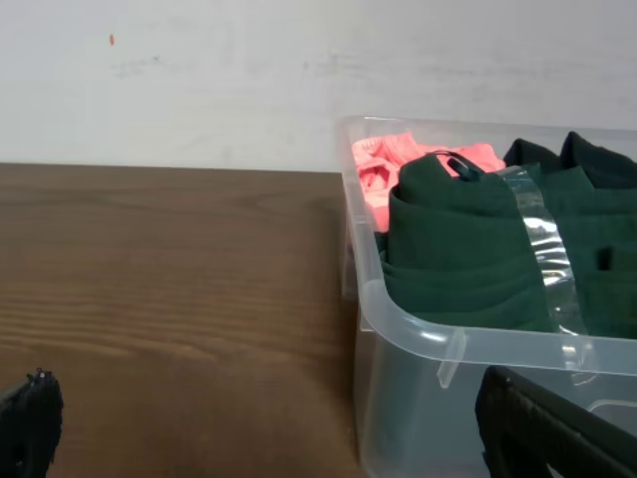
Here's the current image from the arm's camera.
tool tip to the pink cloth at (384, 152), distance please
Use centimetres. 31.3 cm.
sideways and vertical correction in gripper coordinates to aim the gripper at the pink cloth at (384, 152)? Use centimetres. Right 10.6 cm, then down 2.7 cm.
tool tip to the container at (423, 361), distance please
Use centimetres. 9.9 cm.
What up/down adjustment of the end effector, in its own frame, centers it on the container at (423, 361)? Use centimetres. Down 4.6 cm.
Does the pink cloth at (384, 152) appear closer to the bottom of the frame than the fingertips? No.
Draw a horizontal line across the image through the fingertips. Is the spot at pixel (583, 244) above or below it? Above.
